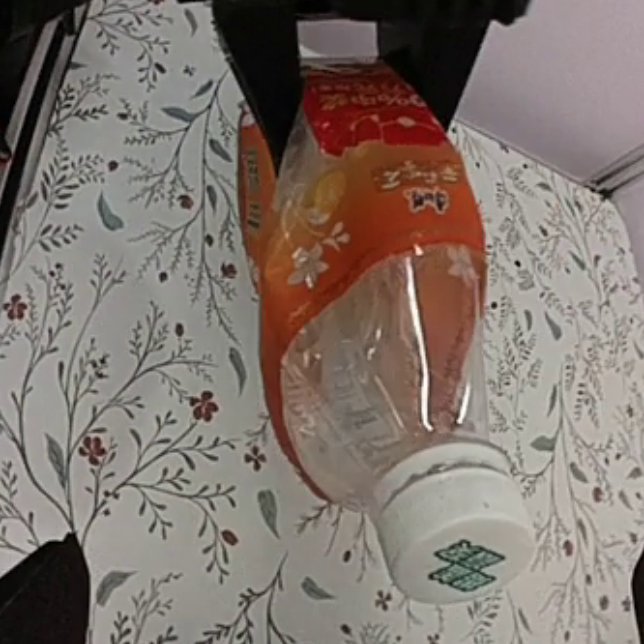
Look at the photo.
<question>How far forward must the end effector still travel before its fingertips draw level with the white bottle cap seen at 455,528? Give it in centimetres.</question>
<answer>1.4</answer>
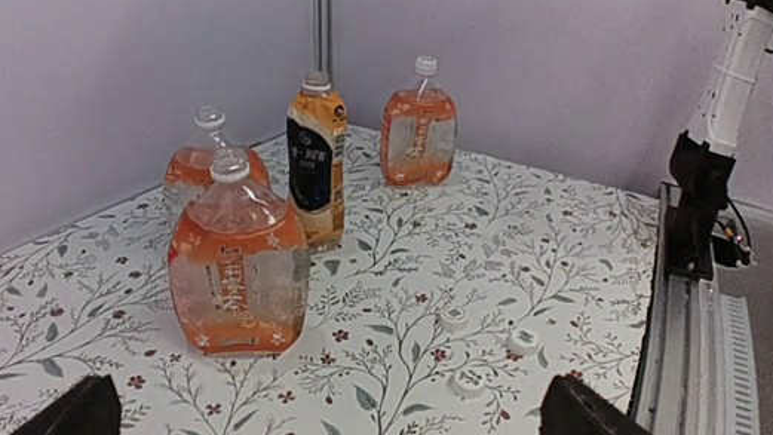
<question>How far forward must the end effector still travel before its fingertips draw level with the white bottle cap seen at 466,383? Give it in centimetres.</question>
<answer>20.7</answer>
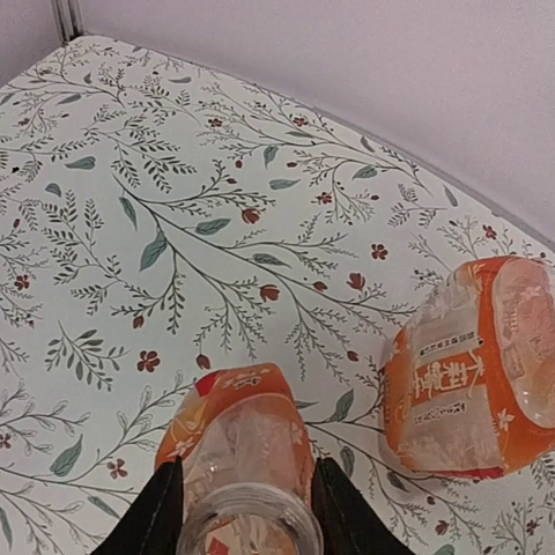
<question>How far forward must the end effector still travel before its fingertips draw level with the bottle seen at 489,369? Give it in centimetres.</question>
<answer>5.7</answer>
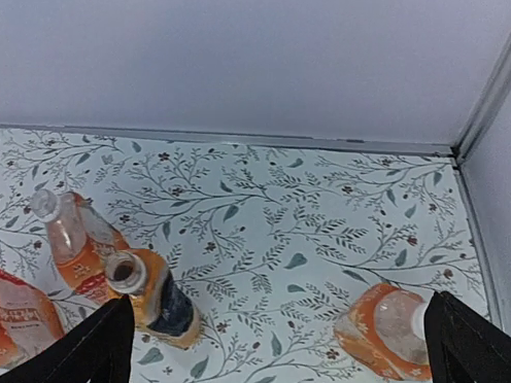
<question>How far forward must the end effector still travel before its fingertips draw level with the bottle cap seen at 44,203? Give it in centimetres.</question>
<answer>15.9</answer>
